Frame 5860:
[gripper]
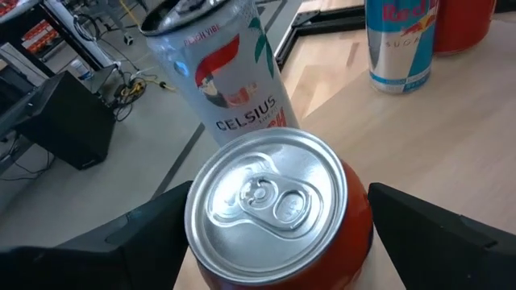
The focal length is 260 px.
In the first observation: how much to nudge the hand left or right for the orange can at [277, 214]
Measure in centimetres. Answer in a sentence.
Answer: To line the gripper up with the orange can at [277, 214], it needs to move 0.5 centimeters to the left.
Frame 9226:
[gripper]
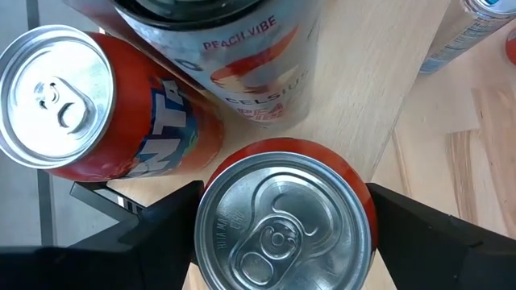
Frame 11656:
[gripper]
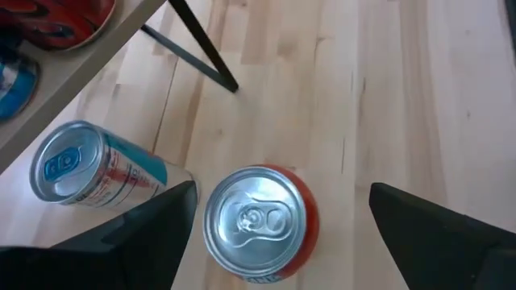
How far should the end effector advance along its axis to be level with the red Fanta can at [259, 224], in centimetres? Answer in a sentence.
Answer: Along the gripper's pointing direction, the red Fanta can at [259, 224] lies ahead of the fingertips by 1.0 centimeters.
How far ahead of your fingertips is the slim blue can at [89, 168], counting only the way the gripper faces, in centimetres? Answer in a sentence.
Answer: The along-axis distance from the fingertips to the slim blue can at [89, 168] works out to 3.9 centimeters.
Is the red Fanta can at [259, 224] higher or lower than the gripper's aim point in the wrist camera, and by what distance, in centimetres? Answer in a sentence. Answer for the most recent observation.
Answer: In tool coordinates, the vertical delta from the gripper's pointing axis to the red Fanta can at [259, 224] is 2.3 centimeters down.
